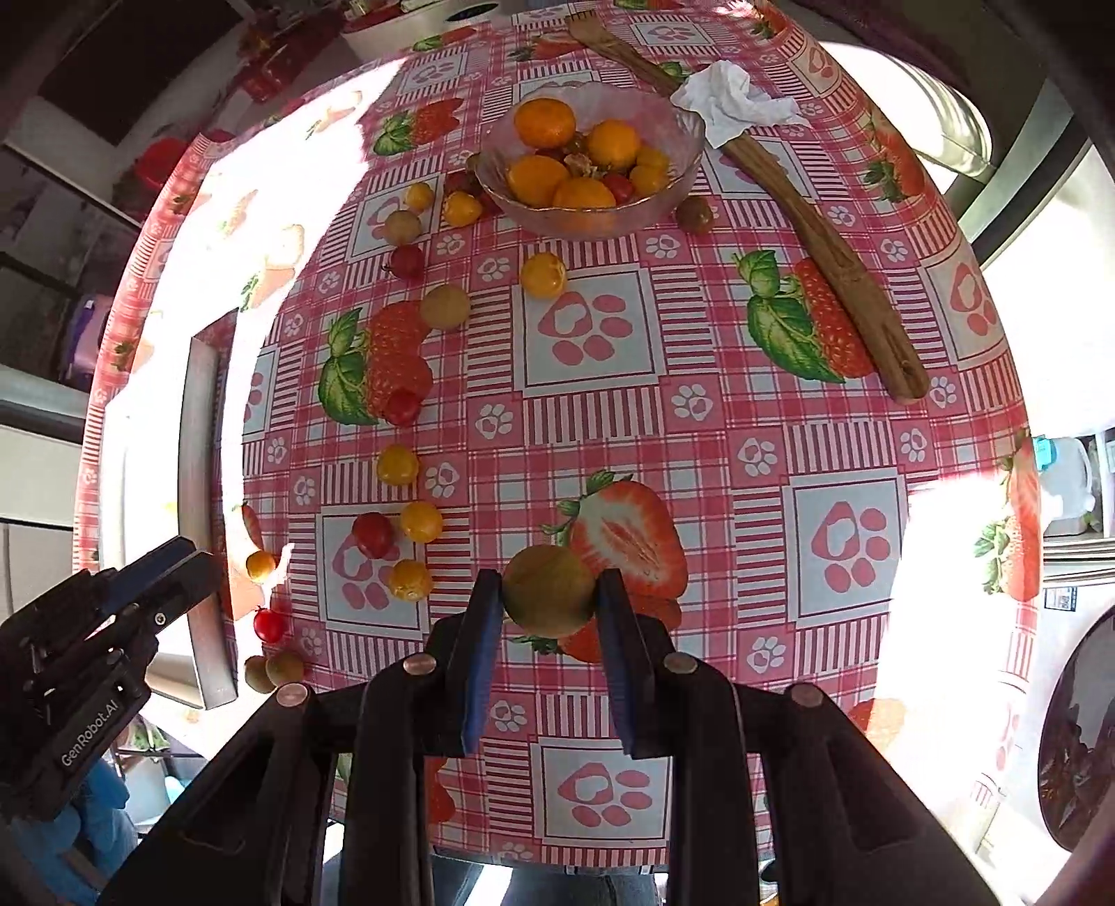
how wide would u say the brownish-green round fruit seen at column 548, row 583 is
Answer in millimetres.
Around 24 mm
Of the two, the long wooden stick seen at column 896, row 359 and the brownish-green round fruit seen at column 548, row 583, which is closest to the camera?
The brownish-green round fruit
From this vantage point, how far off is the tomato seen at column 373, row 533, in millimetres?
Around 204 mm
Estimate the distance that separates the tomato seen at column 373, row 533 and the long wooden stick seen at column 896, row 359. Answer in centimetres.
Around 28.9 cm
